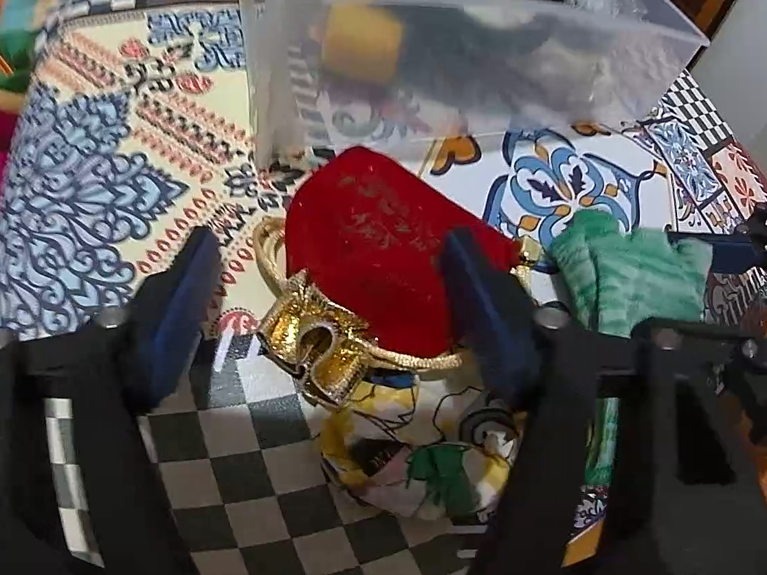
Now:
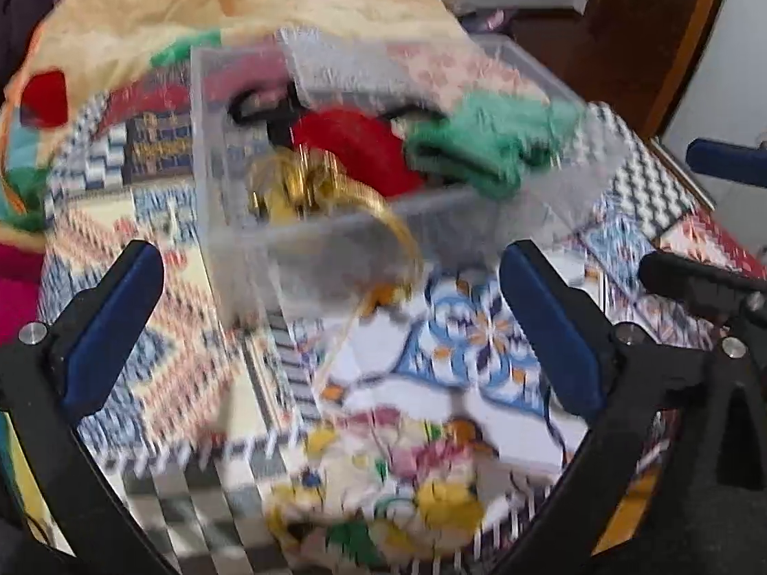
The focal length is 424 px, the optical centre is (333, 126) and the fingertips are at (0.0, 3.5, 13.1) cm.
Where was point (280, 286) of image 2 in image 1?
[332, 120]
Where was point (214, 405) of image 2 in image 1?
[238, 270]
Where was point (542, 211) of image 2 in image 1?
[609, 95]
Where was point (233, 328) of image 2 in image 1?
[270, 170]
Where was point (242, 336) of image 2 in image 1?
[283, 180]
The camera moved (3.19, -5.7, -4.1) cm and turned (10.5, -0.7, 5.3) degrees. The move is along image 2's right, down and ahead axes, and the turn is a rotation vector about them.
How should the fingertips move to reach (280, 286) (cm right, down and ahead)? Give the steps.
Same point in image 1: (332, 120)
Lens distortion: too large to triangulate
Estimated depth ≈ 18.7 cm
Right of the camera ≈ -2.4 cm
Down from the camera ≈ 7.5 cm
From the fingertips = (right, down, depth) − fingertips = (-2.4, 7.5, 18.7) − (0.0, 3.5, 13.1) = (-2.4, 4.0, 5.6) cm
If I closed now, would that point be between the fingertips? no
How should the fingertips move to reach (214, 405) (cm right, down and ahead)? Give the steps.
Same point in image 1: (238, 270)
Lens distortion: too large to triangulate
Estimated depth ≈ 16.0 cm
Right of the camera ≈ -5.5 cm
Down from the camera ≈ 13.0 cm
From the fingertips = (right, down, depth) − fingertips = (-5.5, 13.0, 16.0) − (0.0, 3.5, 13.1) = (-5.5, 9.5, 2.9) cm
If I closed now, would that point be between the fingertips? no
